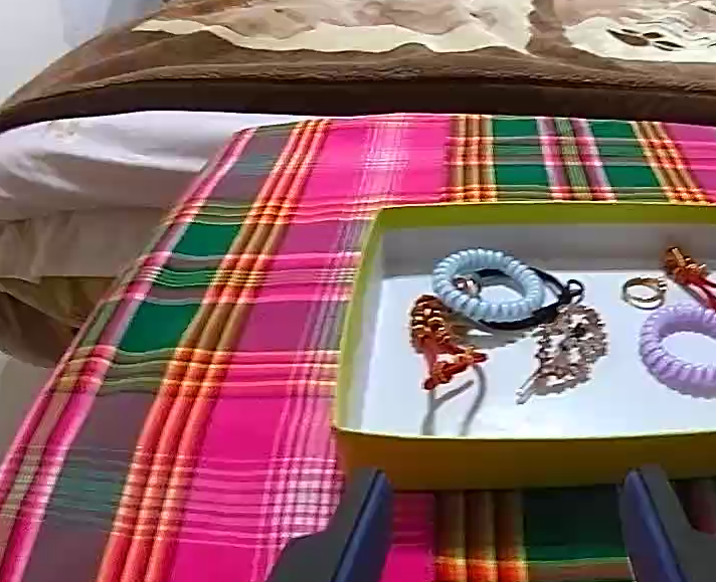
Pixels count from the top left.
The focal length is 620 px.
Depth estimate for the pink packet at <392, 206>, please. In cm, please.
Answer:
not in view
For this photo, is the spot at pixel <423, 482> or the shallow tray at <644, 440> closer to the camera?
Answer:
shallow tray at <644, 440>
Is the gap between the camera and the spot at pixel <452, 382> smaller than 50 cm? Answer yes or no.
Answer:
yes
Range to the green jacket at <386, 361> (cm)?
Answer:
green jacket not found
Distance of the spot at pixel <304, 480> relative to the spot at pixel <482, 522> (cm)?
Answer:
6.9
